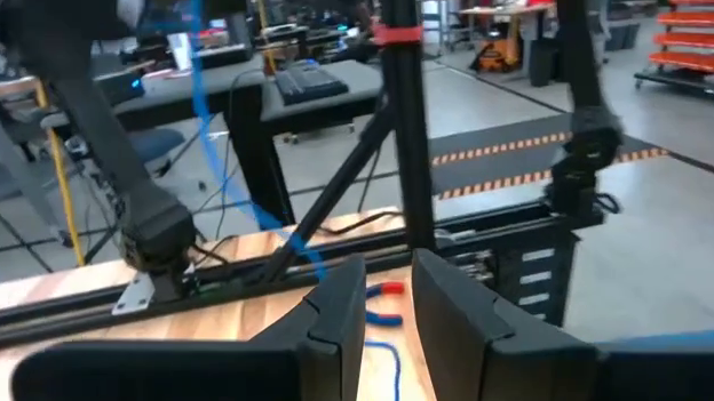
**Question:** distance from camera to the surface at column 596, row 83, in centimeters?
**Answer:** 46.8 centimeters

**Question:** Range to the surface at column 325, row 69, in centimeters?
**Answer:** 114.3 centimeters

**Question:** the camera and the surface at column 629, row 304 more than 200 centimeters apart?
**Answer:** No

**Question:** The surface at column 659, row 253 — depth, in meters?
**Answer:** 1.487 meters

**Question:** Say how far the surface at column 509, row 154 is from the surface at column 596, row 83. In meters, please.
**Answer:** 2.078 meters

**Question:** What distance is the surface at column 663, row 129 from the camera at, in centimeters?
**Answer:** 246.1 centimeters

